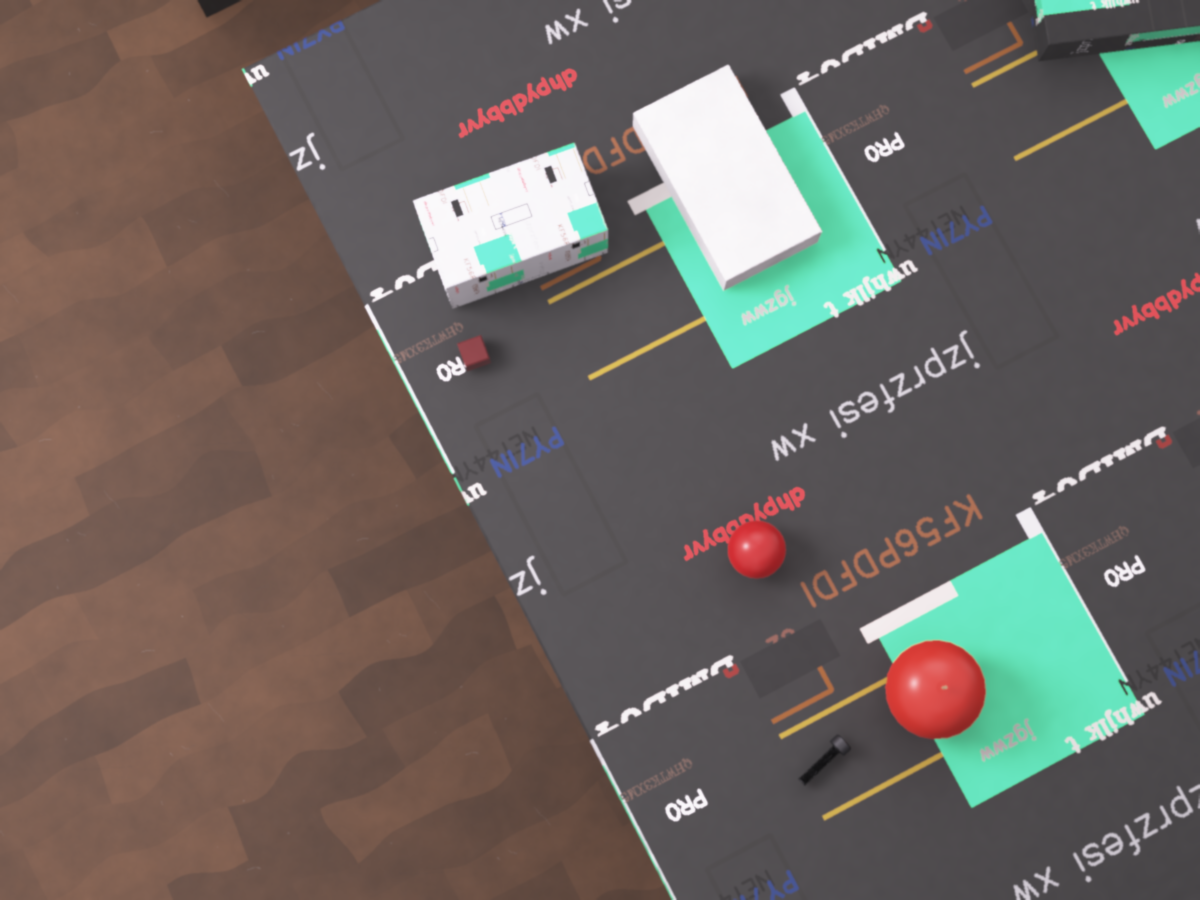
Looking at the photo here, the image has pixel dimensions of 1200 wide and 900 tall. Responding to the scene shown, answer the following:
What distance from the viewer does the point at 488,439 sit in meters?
1.51

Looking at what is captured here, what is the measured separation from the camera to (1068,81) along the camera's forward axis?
1.55 metres

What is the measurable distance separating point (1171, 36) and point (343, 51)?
643 millimetres

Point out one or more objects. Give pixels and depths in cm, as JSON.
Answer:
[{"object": "cube", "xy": [474, 353], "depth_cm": 150.0}]

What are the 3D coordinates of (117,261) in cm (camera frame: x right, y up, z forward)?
(-52.8, 20.6, 217.7)

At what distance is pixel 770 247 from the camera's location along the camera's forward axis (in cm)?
149.8

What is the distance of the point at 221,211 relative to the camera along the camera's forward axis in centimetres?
218.6

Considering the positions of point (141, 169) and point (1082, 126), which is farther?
point (141, 169)

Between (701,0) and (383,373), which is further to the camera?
(383,373)

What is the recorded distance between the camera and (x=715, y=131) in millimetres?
1512

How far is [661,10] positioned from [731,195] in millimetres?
171

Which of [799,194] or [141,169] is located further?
[141,169]

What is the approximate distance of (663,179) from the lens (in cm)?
153.5

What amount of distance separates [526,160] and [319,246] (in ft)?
2.46

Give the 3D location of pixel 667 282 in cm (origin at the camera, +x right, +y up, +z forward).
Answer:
(5.2, 12.9, 152.9)

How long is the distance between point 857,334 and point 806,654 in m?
0.25

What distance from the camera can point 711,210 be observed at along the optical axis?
1.50 meters

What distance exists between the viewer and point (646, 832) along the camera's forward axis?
4.805 feet
